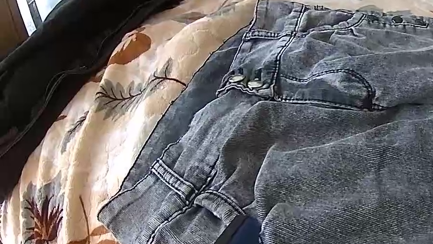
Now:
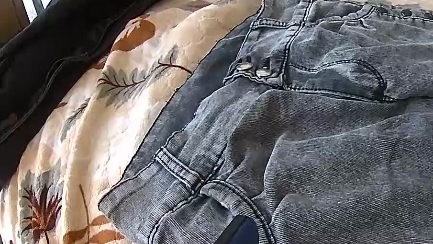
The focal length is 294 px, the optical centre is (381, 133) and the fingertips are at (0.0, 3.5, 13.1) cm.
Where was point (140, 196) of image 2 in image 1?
[138, 206]
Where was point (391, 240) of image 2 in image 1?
out of view
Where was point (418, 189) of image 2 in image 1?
[406, 196]
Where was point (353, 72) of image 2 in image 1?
[341, 81]
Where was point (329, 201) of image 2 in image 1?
[317, 210]
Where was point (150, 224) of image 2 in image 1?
[147, 234]
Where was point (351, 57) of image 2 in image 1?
[339, 67]
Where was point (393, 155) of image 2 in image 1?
[381, 163]
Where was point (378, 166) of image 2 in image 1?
[366, 174]
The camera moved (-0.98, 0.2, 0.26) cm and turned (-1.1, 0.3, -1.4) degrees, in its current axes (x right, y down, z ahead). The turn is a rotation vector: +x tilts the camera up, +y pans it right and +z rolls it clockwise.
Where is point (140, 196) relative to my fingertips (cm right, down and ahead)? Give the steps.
Same point in image 1: (138, 206)
Lens distortion: too large to triangulate
Estimated depth ≈ 15.8 cm
Right of the camera ≈ -17.6 cm
Down from the camera ≈ 4.6 cm
Offset = (right, down, depth) - fingertips = (-17.6, 4.6, 15.8) - (0.0, 3.5, 13.1) = (-17.6, 1.1, 2.7) cm
Between the fingers? no
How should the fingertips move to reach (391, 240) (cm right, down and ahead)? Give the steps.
Same point in image 1: out of view, so can't triangulate
Estimated depth ≈ 16.8 cm
Right of the camera ≈ 0.6 cm
Down from the camera ≈ 6.4 cm
Offset = (right, down, depth) - fingertips = (0.6, 6.4, 16.8) - (0.0, 3.5, 13.1) = (0.6, 2.9, 3.7) cm
Between the fingers? no
